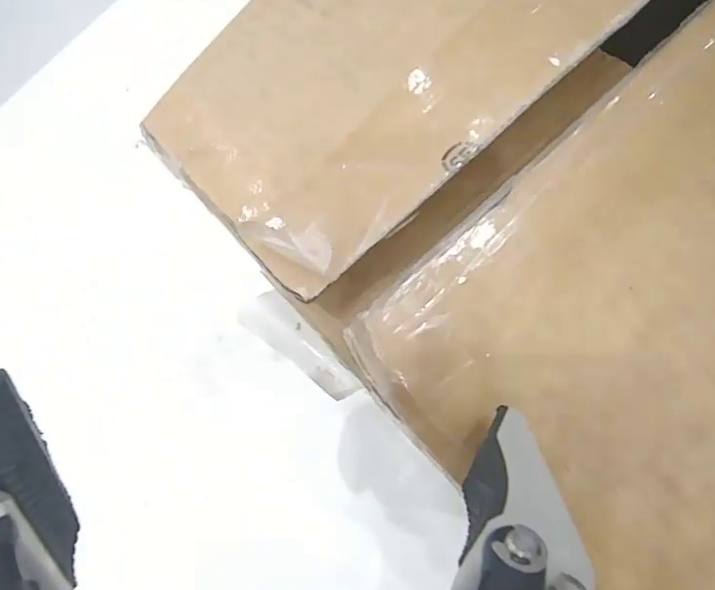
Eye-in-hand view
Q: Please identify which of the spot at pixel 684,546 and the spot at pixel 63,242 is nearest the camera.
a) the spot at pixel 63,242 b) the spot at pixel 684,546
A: b) the spot at pixel 684,546
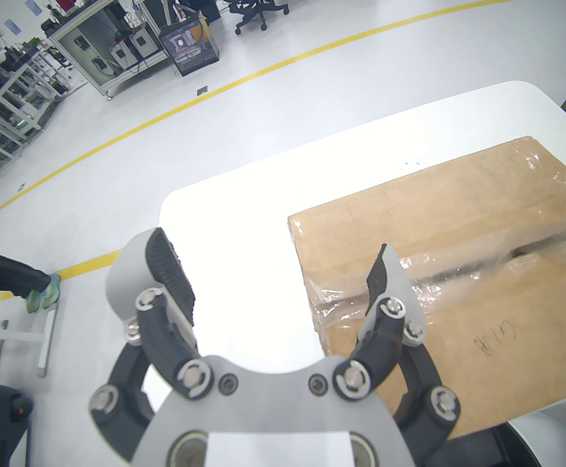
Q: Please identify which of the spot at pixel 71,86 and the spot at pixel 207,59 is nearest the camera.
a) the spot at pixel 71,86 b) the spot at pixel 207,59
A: b) the spot at pixel 207,59
